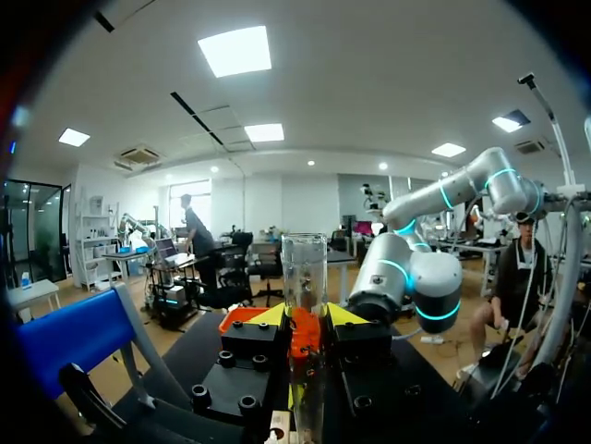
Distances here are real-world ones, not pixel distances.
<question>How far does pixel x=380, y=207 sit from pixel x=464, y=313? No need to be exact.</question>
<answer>6ft</answer>
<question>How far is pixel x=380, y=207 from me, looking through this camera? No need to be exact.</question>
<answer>8ft</answer>
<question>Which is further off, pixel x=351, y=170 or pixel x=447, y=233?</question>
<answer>pixel x=351, y=170</answer>
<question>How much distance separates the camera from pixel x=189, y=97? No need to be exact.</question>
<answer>5ft</answer>
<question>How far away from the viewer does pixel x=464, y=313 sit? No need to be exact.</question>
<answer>5ft</answer>
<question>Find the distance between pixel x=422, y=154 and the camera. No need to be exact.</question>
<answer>12ft</answer>
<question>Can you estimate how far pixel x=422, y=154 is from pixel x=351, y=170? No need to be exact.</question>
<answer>7ft</answer>
